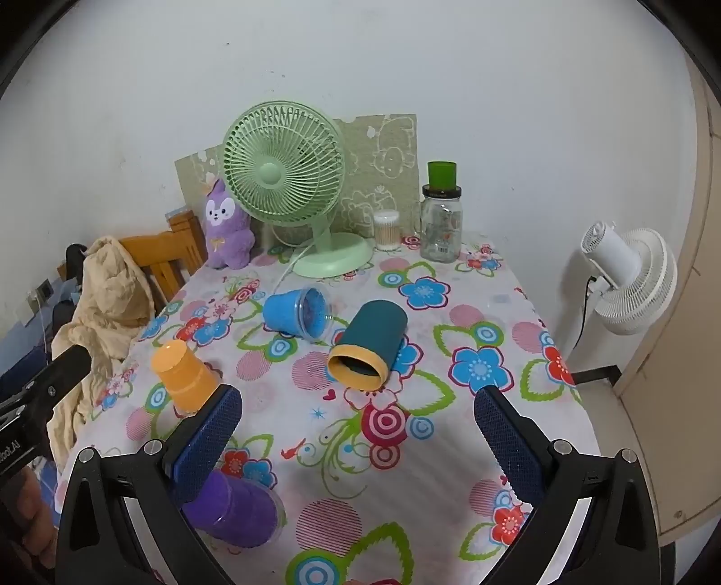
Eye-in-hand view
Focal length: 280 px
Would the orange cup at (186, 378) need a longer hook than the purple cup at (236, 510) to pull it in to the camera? yes
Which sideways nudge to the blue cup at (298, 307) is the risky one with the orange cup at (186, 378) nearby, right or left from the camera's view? left
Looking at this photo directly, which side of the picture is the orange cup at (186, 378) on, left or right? left
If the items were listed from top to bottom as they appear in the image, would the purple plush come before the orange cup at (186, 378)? yes
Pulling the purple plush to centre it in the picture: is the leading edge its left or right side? right
